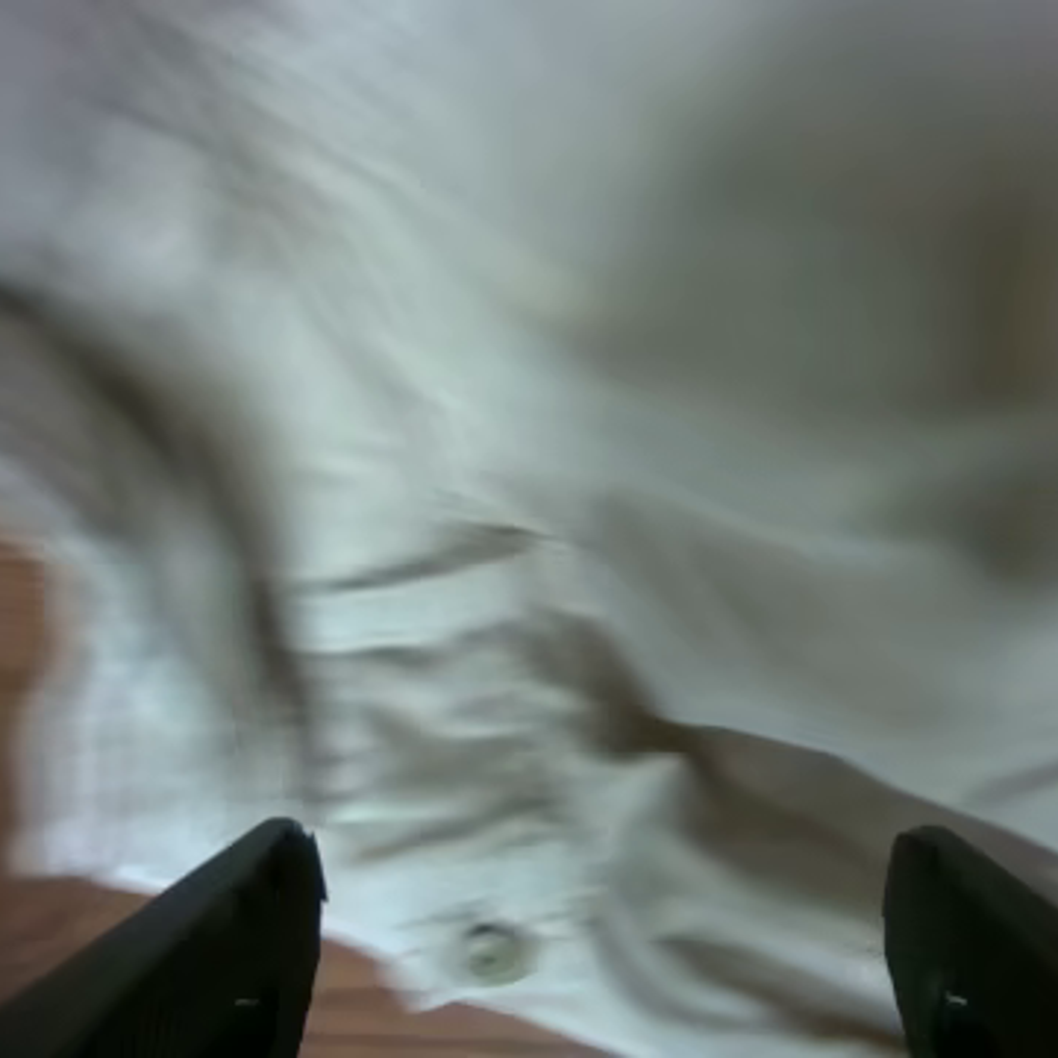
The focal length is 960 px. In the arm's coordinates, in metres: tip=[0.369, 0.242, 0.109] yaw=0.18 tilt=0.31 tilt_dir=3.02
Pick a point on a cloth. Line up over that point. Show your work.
Cloth: pixel (730, 436)
Spot straight below the gripper: (766, 516)
Gap right in the image ≈ -0.008 m
Gap up in the image ≈ 0.017 m
Image right, in the arm's axes = (cos(yaw), sin(yaw)) = (cos(0.18), sin(0.18)) = (0.984, 0.179)
Image up, in the arm's axes = (-sin(yaw), cos(yaw)) = (-0.179, 0.984)
Move = gap right × image right + gap up × image up = -0.008 × (0.984, 0.179) + 0.017 × (-0.179, 0.984) = (-0.011, 0.015) m
New position = tip + move = (0.369, 0.242) + (-0.011, 0.015) = (0.358, 0.257) m
Length of the move = √((-0.011)² + 0.015²) = 0.019 m
Lined up before the move (within 0.02 m)? 0.019 < 0.02, so yes
